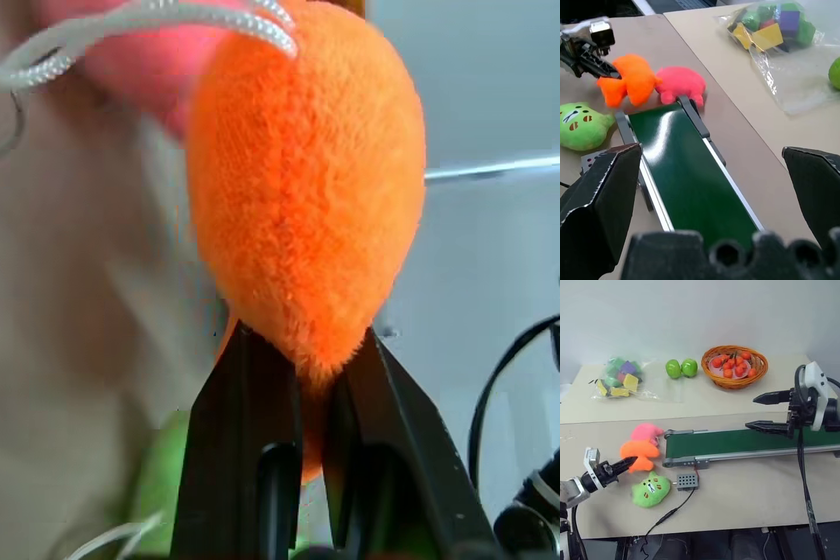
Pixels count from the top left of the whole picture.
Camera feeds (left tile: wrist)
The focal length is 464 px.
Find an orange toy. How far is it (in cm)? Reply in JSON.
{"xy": [306, 198], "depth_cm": 6.0}
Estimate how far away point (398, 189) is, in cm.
6.4
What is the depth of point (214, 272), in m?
0.07
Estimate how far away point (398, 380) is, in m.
0.07
